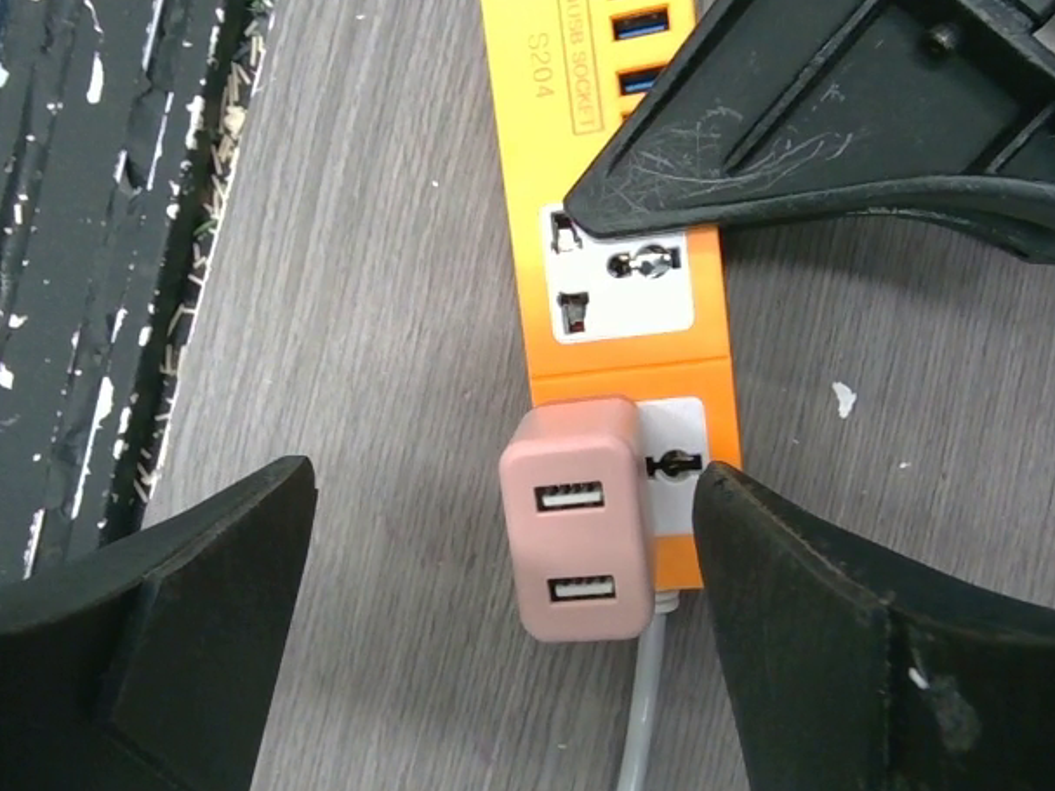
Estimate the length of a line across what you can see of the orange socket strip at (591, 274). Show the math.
True span ~ 4.7 cm
Endpoints: (517, 282), (719, 261)
Apparent span = sqrt((719 - 517)**2 + (282 - 261)**2) = 203 px
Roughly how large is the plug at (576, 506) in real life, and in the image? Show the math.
True span ~ 4.9 cm
Endpoints: (565, 402), (590, 640)
Apparent span = sqrt((590 - 565)**2 + (640 - 402)**2) = 239 px
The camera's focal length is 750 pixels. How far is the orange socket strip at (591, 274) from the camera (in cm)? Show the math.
Depth = focal length * true span / apparent span = 750 * 4.7 / 203 = 17.4 cm
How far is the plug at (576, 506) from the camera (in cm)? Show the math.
Depth = focal length * true span / apparent span = 750 * 4.9 / 239 = 15.4 cm
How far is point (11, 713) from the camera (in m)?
0.061
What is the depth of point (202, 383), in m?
0.216
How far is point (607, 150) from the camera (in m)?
0.165
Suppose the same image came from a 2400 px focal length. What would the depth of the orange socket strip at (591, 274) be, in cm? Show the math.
Depth = focal length * true span / apparent span = 2400 * 4.7 / 203 = 55.6 cm
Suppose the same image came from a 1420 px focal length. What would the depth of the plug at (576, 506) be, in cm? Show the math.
Depth = focal length * true span / apparent span = 1420 * 4.9 / 239 = 29.1 cm
